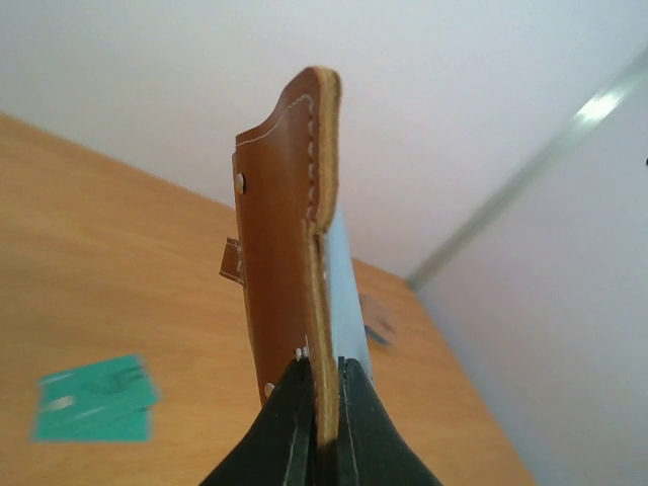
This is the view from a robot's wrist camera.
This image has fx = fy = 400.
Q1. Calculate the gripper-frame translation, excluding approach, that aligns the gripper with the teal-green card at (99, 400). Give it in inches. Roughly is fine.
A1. 7 inches left, 8 inches down

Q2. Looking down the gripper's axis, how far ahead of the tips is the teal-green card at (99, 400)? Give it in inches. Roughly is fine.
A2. around 6 inches

